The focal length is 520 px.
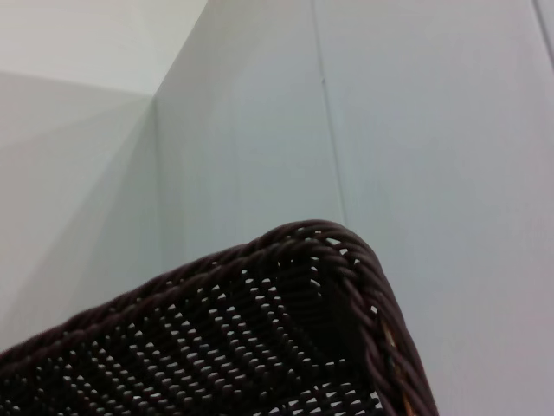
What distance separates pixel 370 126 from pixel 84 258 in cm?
89.7

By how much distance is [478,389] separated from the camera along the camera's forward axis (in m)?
0.55

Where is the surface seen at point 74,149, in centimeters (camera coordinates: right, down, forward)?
(-54.6, -15.7, 138.7)

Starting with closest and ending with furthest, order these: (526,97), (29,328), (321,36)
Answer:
1. (526,97)
2. (321,36)
3. (29,328)

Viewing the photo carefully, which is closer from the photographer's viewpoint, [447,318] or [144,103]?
[447,318]

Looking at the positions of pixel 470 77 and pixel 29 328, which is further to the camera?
pixel 29 328

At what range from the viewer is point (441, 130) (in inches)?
24.12

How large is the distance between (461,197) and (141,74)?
1.17 meters

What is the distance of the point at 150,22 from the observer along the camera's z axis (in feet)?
4.55

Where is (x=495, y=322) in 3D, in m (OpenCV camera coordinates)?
(0.215, 0.115, 0.534)

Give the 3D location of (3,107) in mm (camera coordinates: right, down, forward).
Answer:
(-691, -251, 1311)

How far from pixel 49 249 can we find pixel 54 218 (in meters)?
0.08

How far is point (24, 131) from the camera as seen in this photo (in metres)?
1.32

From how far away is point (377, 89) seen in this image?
0.71 metres

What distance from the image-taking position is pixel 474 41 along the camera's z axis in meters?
0.58

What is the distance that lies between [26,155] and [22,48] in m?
0.27

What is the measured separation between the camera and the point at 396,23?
0.70 metres

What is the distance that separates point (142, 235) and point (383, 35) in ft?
3.04

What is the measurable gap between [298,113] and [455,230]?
0.39m

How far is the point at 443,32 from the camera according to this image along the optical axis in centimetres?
62.5

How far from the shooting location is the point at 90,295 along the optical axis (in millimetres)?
1305

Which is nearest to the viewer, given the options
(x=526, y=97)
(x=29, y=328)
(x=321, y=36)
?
(x=526, y=97)
